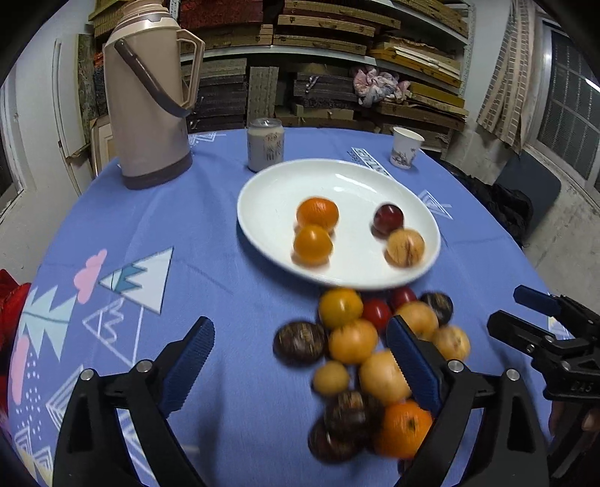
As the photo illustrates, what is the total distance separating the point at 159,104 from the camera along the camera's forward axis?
0.253 m

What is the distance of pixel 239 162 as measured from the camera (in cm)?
40.9

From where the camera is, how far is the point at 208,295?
0.211 meters

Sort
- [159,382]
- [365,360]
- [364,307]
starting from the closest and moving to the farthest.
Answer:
[159,382], [365,360], [364,307]

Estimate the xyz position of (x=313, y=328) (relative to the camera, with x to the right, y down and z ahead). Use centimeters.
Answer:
(1.0, 5.8, 17.7)

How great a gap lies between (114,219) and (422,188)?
56.8cm

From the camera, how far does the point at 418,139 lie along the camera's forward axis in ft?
1.384

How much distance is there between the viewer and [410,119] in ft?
3.848

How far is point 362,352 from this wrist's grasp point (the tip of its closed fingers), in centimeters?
6.5

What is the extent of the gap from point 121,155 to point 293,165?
1.060 ft

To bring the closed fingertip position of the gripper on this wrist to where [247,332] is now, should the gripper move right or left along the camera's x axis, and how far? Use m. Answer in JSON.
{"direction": "left", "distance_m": 0.046}

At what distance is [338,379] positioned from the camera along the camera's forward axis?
14.5cm

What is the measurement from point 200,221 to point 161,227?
2.30 inches

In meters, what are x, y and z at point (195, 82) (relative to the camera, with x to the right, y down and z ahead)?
(-0.190, -0.309, 0.296)

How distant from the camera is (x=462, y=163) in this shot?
1348 mm

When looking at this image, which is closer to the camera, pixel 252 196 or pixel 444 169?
pixel 252 196

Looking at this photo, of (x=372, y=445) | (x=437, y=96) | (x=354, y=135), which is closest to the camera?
(x=372, y=445)

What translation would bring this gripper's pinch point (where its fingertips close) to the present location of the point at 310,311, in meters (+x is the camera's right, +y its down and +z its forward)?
(0.009, 0.017, 0.079)

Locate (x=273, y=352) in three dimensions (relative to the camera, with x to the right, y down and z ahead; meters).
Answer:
(-0.023, 0.081, 0.180)

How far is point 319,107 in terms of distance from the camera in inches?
45.55

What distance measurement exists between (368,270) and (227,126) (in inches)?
52.11

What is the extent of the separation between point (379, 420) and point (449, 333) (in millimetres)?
103

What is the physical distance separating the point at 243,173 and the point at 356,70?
1263mm

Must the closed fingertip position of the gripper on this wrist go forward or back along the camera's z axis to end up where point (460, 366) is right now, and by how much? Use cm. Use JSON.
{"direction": "back", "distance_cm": 6.6}

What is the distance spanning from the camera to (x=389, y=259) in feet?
0.821

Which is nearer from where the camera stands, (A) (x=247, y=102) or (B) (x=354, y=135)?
(B) (x=354, y=135)

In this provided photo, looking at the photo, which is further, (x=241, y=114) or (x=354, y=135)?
(x=241, y=114)
